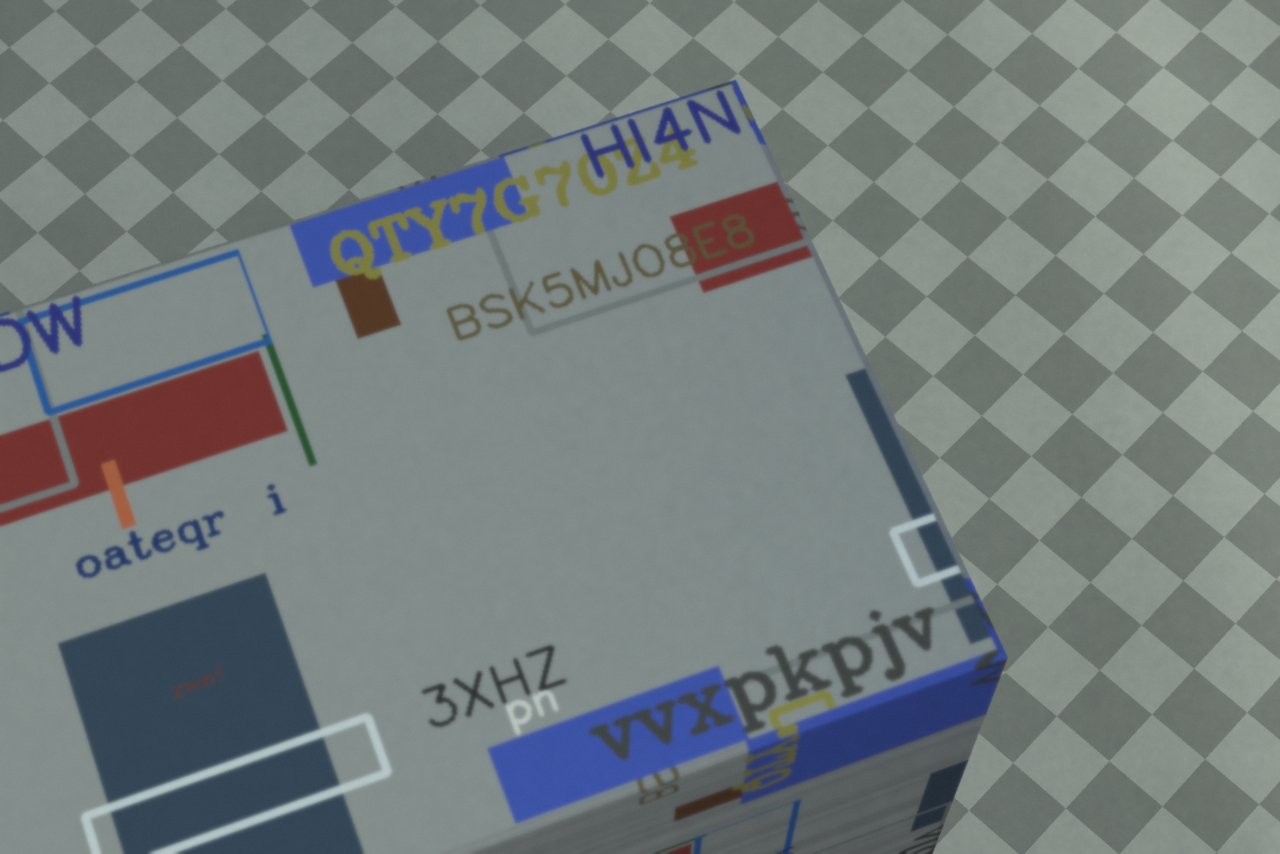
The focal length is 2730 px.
Where along the depth axis is the spot at pixel [939, 674], counting from the camera? Reply in plain English.
The image puts the spot at pixel [939, 674] at a depth of 235 millimeters.
Tell me if the spot at pixel [939, 844] is nearer to the camera than 200 millimeters.
nope
For the log: distance between the spot at pixel [831, 785] and the spot at pixel [363, 333]? Reply in plain English.
The spot at pixel [363, 333] lies at a distance from the spot at pixel [831, 785] of about 60 millimeters.
